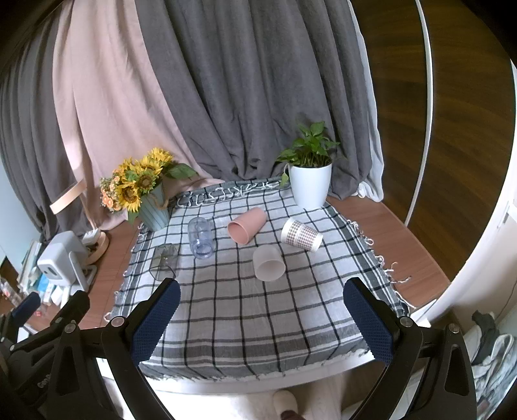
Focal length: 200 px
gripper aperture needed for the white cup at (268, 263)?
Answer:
about 2.6 inches
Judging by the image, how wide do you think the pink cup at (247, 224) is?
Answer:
about 2.7 inches
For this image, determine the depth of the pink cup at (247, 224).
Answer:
about 20.8 inches
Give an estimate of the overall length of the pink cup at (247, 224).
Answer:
about 4.8 inches
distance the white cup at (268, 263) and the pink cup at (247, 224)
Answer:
about 5.5 inches
